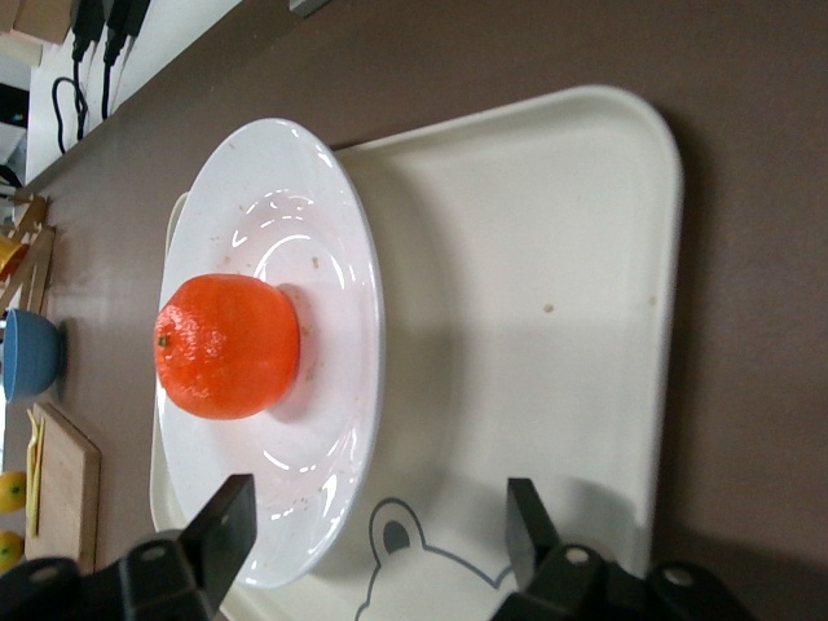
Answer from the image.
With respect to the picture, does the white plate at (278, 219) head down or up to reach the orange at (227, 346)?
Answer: Down.
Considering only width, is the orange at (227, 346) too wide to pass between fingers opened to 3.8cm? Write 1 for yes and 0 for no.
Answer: 1
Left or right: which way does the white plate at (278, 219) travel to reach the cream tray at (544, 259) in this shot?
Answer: Right.
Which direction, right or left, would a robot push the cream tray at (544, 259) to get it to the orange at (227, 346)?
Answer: Left.
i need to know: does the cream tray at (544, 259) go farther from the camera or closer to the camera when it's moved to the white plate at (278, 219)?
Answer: Farther.
